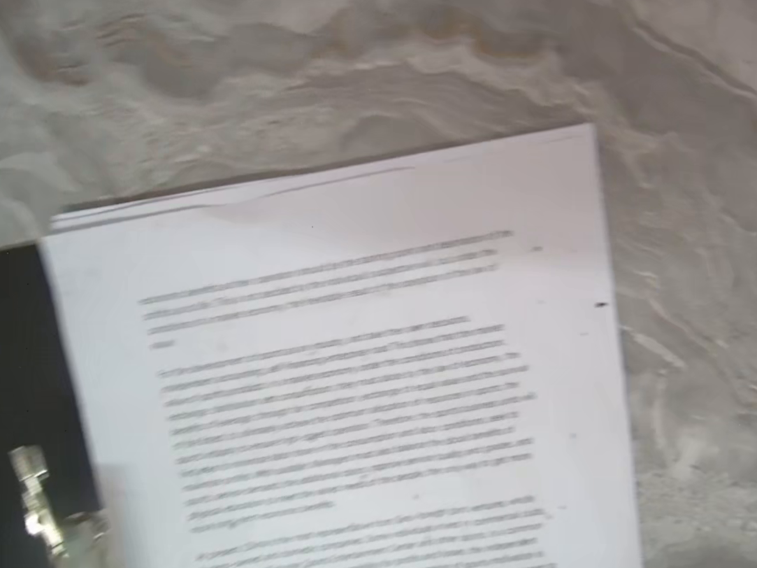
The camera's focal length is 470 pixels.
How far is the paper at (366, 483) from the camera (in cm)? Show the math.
Real span ~ 21.4 cm
Edge pixels: (115, 516), (629, 450)
Span in pixels = sqrt((629 - 115)**2 + (516 - 450)**2) = 518 px
Depth = focal length * real span / span in pixels = 470 * 21.4 / 518 = 19.4 cm
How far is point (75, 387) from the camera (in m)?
0.191
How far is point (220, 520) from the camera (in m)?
0.195
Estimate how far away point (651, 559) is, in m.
0.197
